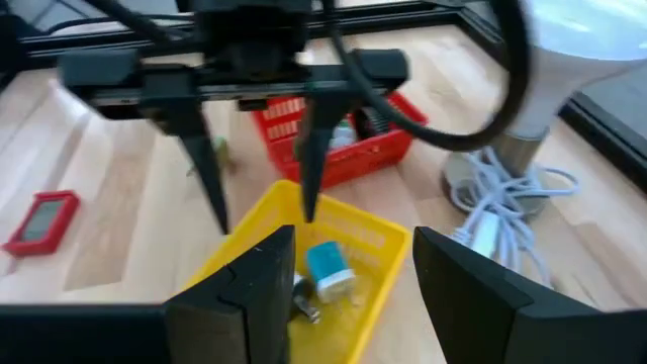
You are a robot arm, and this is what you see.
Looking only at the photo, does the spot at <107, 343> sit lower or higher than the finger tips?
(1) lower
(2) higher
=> (1)
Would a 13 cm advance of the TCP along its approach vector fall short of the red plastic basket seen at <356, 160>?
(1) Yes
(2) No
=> (1)
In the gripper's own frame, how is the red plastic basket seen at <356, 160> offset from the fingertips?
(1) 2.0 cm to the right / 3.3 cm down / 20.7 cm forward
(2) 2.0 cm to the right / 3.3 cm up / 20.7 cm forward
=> (1)
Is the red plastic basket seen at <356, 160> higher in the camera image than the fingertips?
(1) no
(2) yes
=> (2)
